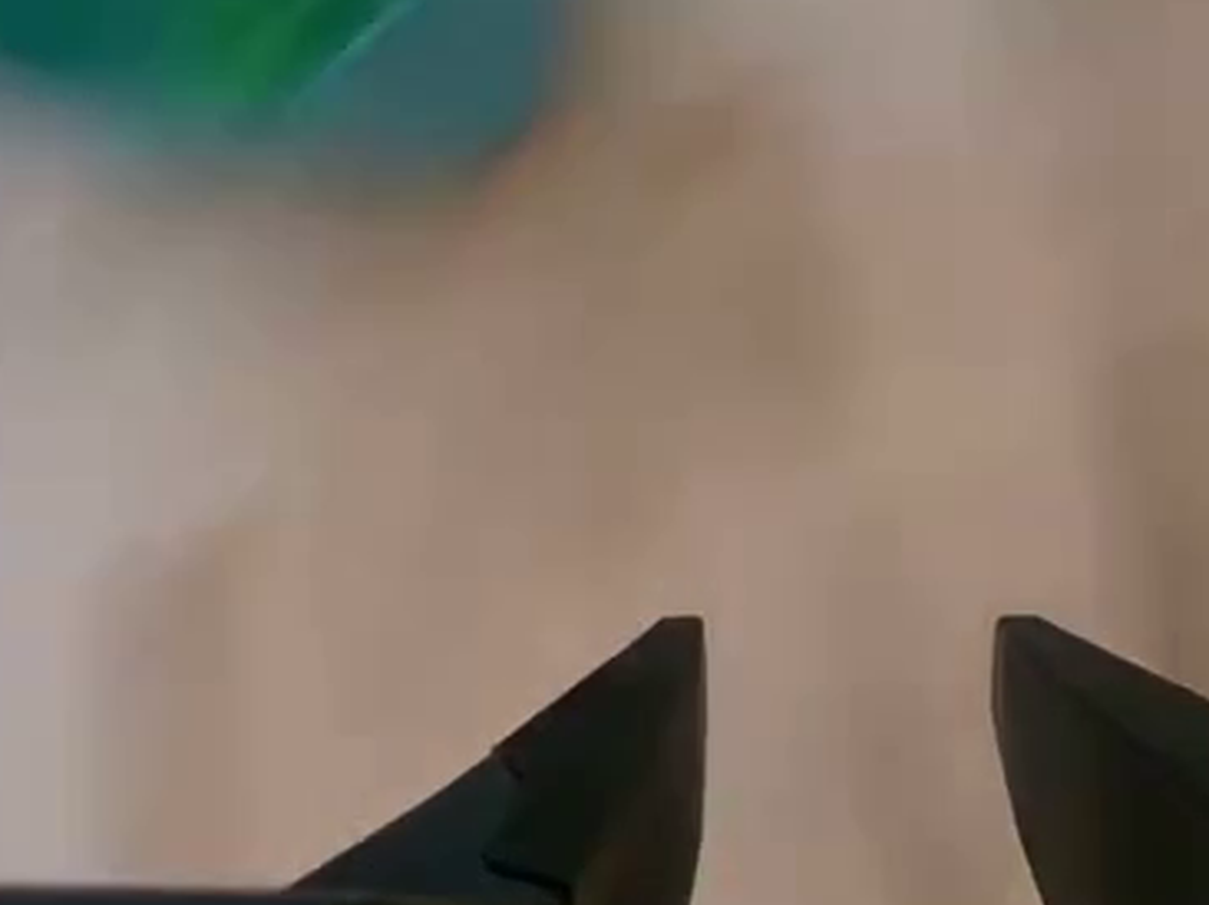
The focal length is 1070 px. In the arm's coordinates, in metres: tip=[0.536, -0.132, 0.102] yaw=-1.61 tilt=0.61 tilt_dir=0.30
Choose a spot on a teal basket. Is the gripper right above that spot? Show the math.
Teal basket: at (298, 21)
Going straight down, the gripper lands at: (930, 707)
Offset right in the picture ≈ -0.137 m
Offset up in the picture ≈ 0.159 m
Picture right, in the arm's axes = (cos(yaw), sin(yaw)) = (cos(-1.61), sin(-1.61)) = (-0.039, -0.999)
Picture up, in the arm's axes = (-sin(yaw), cos(yaw)) = (0.999, -0.039)
Move = offset right * picture right + offset up * picture up = -0.137 * (-0.039, -0.999) + 0.159 * (0.999, -0.039) = (0.164, 0.131) m
New position = tip + move = (0.536, -0.132) + (0.164, 0.131) = (0.700, -0.001) m
Distance to move = sqrt(0.164^2 + 0.131^2) = 0.210 m
Lined up (within 0.02 m)? 0.210 >= 0.02, so no
